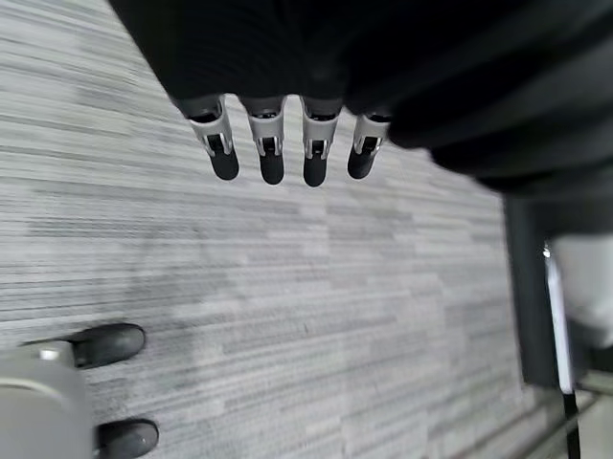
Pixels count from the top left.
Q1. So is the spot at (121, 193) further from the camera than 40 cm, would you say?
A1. yes

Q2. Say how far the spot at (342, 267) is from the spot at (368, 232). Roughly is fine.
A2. A straight line from the spot at (342, 267) to the spot at (368, 232) would be 14 cm long.

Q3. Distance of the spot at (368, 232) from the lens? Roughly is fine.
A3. In this image, the depth of the spot at (368, 232) is roughly 86 cm.

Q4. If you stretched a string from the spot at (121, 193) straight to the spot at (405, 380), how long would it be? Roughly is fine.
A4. The Euclidean distance from the spot at (121, 193) to the spot at (405, 380) measures 86 cm.

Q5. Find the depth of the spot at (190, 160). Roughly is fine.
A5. The spot at (190, 160) appears at a camera distance of 62 cm.

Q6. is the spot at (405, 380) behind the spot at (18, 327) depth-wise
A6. yes

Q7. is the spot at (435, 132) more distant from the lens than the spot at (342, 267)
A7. no

